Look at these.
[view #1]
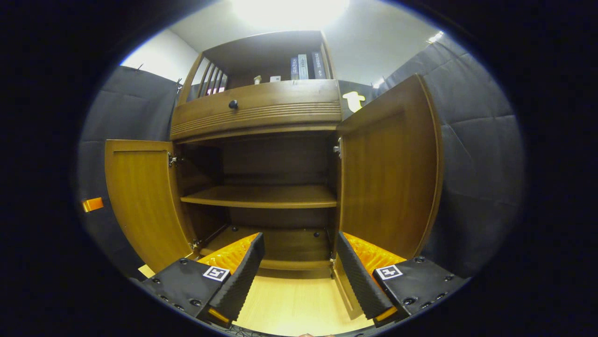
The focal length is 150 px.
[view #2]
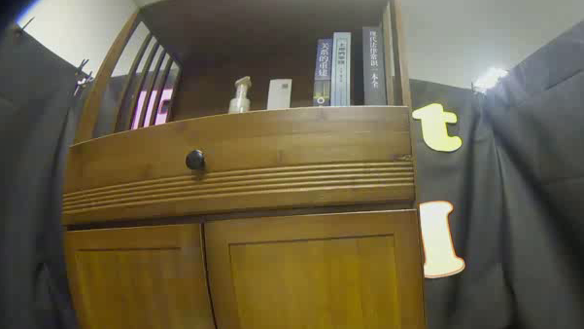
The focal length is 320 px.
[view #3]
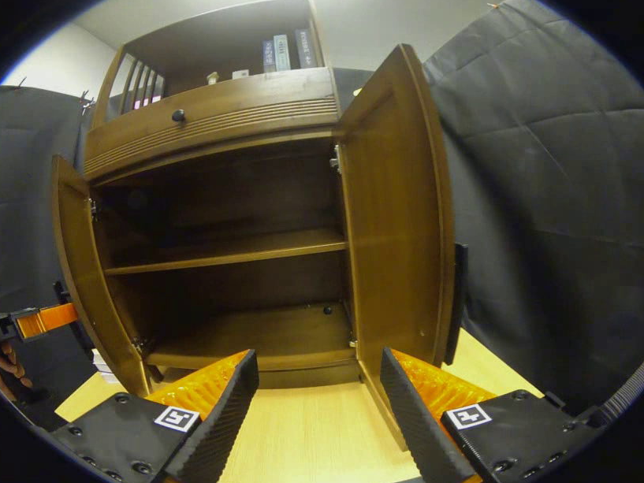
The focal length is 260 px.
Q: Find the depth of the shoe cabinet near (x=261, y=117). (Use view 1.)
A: I'd say 0.341 m.
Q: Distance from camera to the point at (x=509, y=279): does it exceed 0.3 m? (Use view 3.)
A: Yep.
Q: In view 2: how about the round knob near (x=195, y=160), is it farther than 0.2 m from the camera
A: Yep.
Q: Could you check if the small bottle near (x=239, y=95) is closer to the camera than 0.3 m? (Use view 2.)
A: Nope.
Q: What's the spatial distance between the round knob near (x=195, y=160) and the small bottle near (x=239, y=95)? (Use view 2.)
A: It comes to 0.312 m.
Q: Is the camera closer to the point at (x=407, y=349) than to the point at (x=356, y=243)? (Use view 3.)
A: Yep.
